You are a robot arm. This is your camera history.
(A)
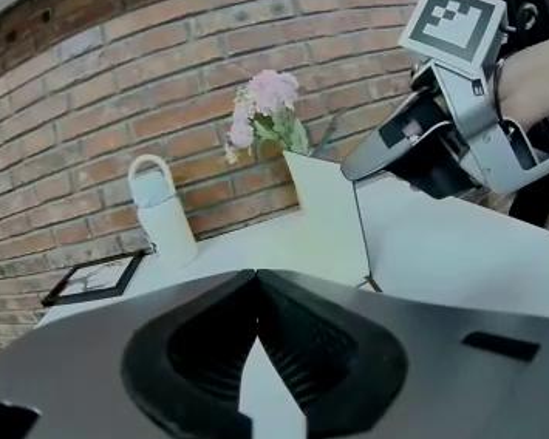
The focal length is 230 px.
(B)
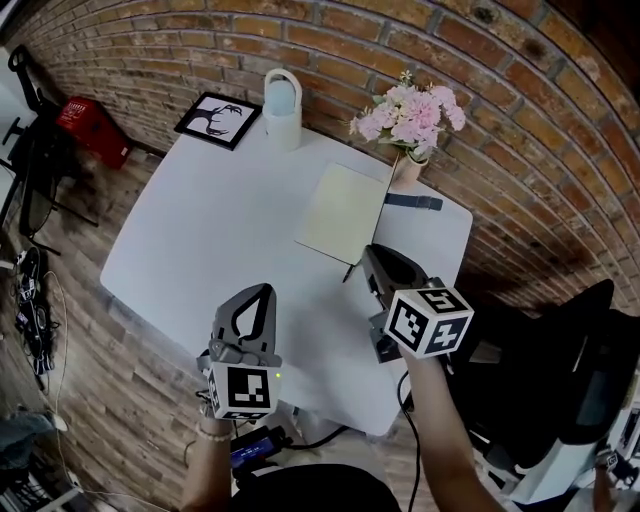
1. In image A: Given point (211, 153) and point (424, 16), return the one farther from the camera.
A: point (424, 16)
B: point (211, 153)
B
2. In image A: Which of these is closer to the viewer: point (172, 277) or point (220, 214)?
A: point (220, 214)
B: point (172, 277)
B
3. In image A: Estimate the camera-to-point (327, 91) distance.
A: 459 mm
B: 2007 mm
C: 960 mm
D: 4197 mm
A
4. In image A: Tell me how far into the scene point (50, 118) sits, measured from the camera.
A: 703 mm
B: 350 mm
B
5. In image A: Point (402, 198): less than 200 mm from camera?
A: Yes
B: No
B
